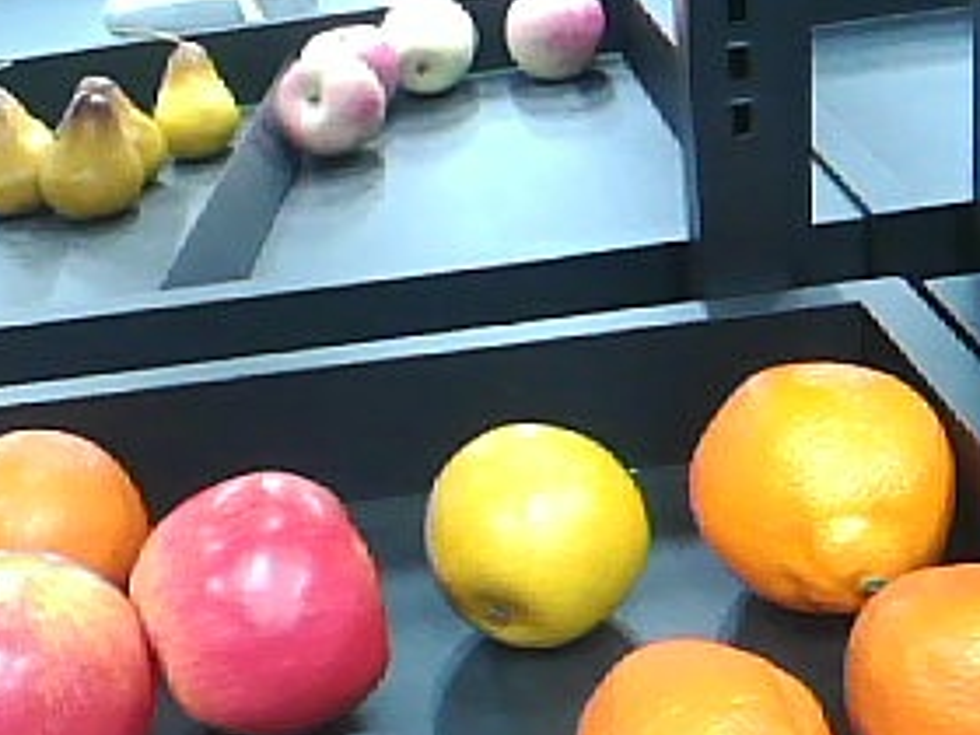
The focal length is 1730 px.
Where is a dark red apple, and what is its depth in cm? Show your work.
Position in the image: (253, 579)
Edge pixels: (213, 485), (314, 731)
Size in pixels = sqrt((314 - 213)^2 + (731 - 485)^2) = 266 px
True size: about 9.2 cm
Depth = focal length * true size / size in pixels = 1730 * 9.2 / 266 = 59.8 cm
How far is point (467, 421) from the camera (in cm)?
78.5
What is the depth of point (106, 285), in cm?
113.9
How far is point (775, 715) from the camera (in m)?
0.49
